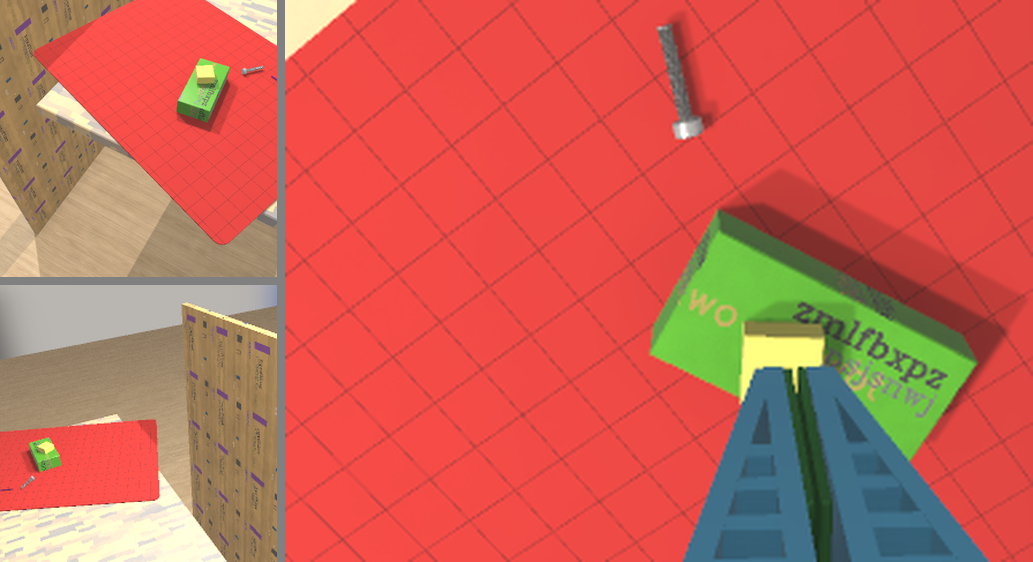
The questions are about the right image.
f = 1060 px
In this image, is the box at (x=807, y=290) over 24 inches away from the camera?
No.
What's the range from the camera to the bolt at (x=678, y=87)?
16.2 inches.
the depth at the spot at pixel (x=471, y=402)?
18.5 inches.
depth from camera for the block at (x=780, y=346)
15.9 inches.
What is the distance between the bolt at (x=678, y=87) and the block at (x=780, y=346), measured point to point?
4.2 inches.
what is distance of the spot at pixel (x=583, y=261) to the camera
17.5 inches.
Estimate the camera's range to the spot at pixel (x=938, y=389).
16.7 inches.
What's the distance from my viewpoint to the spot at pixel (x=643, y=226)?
17.3 inches.
